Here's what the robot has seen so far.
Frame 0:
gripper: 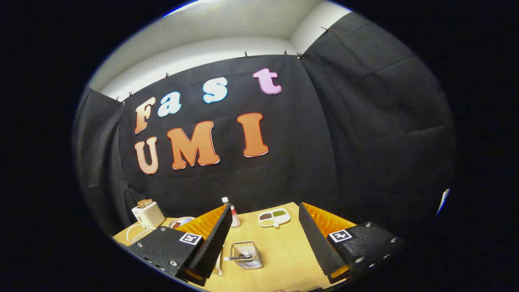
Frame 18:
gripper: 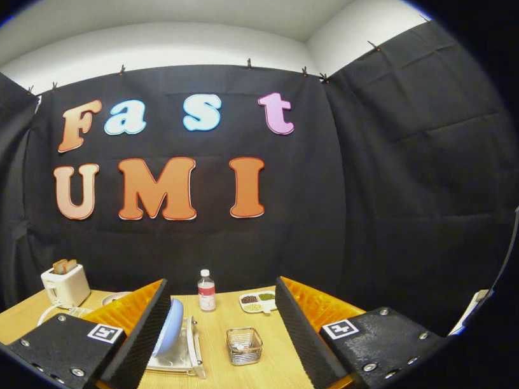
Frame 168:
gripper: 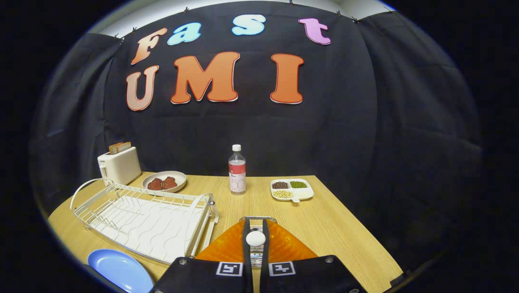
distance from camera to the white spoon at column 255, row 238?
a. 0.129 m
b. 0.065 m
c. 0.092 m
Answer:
c.
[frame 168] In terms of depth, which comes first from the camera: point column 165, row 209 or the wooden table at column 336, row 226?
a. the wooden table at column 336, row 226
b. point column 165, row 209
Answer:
a.
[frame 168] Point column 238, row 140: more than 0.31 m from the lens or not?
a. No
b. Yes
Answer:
b.
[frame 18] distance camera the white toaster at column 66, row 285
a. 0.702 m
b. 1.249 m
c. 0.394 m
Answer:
c.
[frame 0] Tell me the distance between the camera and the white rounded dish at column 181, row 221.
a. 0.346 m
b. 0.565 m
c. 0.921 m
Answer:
b.
